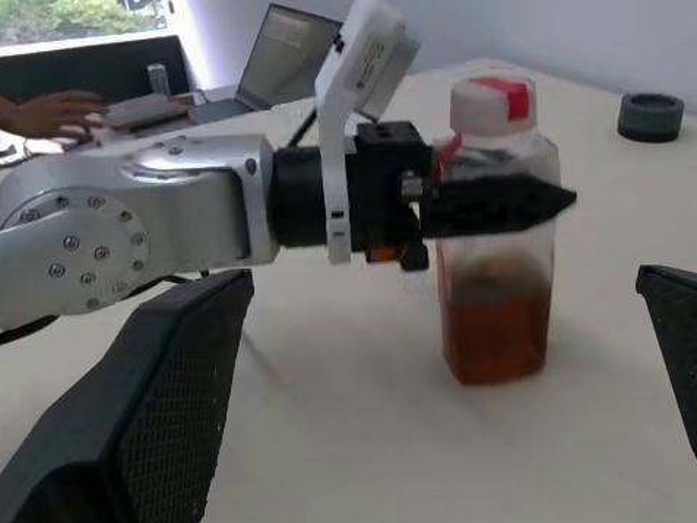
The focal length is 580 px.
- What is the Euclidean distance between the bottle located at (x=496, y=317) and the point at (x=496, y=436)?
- ~5.8 centimetres
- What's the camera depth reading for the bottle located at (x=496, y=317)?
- I'd estimate 28.7 centimetres.
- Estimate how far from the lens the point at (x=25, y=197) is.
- Roughly 22.7 centimetres from the viewpoint.
